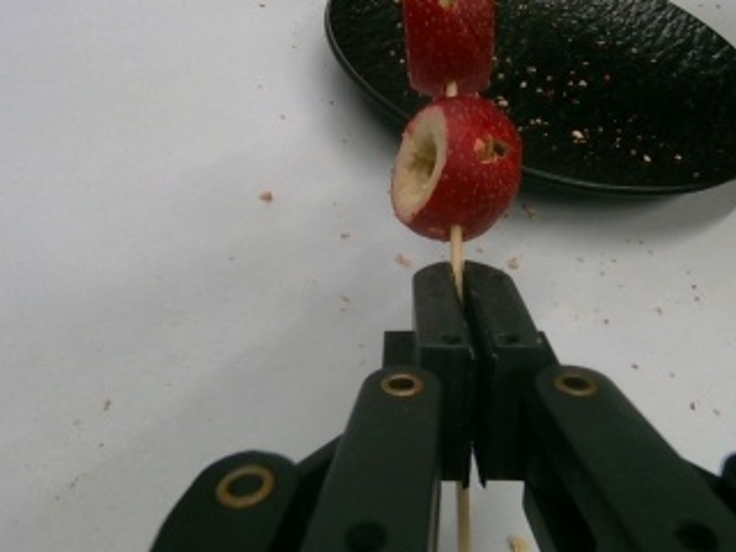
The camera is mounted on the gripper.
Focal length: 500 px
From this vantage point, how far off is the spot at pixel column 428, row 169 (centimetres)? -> 9.3 cm
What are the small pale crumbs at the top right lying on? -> A black plate or pan
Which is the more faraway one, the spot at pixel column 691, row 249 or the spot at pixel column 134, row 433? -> the spot at pixel column 691, row 249
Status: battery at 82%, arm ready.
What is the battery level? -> 82%
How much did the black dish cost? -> I can't tell the dish's price from a photo.
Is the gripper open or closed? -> The gripper is closed.
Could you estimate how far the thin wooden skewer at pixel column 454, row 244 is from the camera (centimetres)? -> 9.5 cm
